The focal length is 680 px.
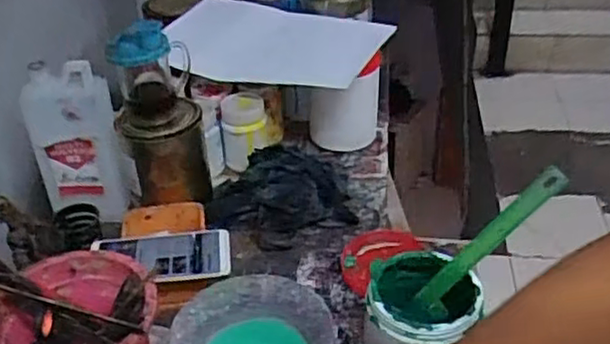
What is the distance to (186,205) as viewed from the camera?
842mm

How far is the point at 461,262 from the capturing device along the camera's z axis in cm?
60.2

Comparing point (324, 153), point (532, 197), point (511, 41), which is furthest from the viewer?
point (511, 41)

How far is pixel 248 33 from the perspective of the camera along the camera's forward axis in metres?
1.126

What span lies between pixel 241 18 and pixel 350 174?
12.72 inches

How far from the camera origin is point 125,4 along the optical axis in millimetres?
1253

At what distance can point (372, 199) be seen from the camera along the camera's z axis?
37.00 inches

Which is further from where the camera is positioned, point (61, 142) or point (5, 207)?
point (61, 142)

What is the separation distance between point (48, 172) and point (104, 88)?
0.140 m

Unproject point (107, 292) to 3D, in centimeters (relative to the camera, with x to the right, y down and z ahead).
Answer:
(-20.0, 12.2, 67.8)

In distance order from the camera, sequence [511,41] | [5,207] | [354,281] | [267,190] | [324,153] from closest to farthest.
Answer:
[5,207] < [354,281] < [267,190] < [324,153] < [511,41]

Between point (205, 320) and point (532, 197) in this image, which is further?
point (205, 320)

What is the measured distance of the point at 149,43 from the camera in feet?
2.618

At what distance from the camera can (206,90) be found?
99.3 cm

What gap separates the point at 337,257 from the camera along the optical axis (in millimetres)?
837

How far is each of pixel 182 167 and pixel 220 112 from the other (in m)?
0.136

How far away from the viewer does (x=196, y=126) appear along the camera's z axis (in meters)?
0.857

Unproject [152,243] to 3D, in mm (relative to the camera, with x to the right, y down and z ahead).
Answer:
(-175, 82, 771)

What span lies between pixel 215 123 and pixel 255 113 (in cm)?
6.0

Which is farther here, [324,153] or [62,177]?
[324,153]

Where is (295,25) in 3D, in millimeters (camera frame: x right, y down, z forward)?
(-17, -233, 1100)

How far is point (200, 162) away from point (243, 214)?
88 mm

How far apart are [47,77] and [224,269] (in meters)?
0.308
